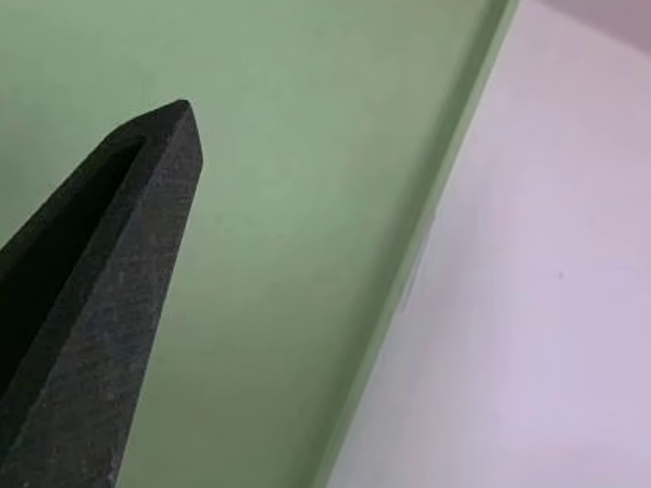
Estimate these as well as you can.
Check whether the distance from the camera to the point at [617, 282] exceeds 4.6 inches. Answer in JSON.
Answer:
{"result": true}
Depth to the point at [508, 278], please. (in inches) Answer in JSON.
Answer:
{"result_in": 10.6}
How far is the point at [472, 297] from where the picture was taken? (in inches) Answer in JSON.
Answer:
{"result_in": 10.4}
Distance of the point at [508, 278] relative to the point at [459, 176]? (in inches) Answer in JSON.
Answer:
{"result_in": 1.2}
Is the point at [520, 148] less than 6 inches from the camera? Answer in JSON.
Answer:
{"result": false}
